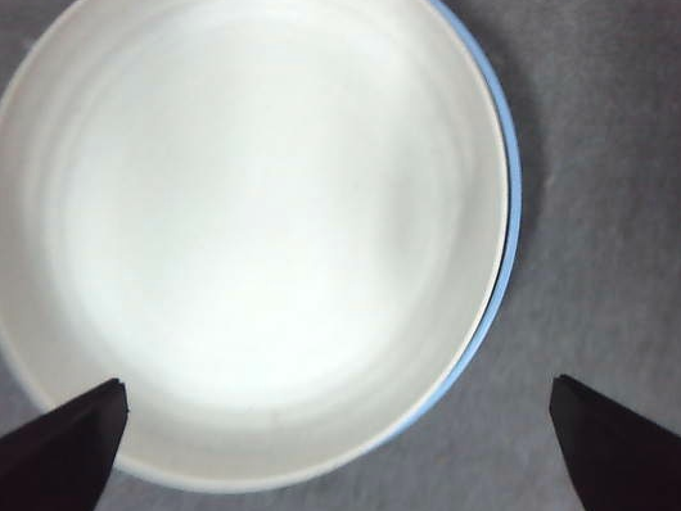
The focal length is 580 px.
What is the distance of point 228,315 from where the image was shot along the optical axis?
24.7cm

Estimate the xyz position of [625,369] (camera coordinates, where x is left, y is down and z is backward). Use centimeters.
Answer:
(-10.3, 4.1, -21.1)

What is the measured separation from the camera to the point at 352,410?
221mm

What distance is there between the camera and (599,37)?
21.9 cm

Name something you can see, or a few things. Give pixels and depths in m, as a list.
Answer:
- white plate [246,215]: 0.248 m
- blue plate [515,209]: 0.201 m

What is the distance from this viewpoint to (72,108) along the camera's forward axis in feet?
0.81

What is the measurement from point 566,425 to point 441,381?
3.41 inches

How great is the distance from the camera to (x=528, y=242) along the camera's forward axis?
0.22 meters

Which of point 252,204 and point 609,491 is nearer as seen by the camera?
point 609,491

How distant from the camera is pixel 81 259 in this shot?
25.4 centimetres

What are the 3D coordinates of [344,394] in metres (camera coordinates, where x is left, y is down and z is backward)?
(-0.002, 0.055, -0.228)

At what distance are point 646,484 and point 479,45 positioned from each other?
0.605ft

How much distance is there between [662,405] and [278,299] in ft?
0.49

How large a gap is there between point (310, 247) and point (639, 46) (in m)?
0.14

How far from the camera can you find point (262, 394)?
238 millimetres

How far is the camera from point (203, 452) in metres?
0.23

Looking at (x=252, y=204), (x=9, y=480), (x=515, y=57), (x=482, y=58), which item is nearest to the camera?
(x=9, y=480)

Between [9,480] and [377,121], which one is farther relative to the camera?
[377,121]
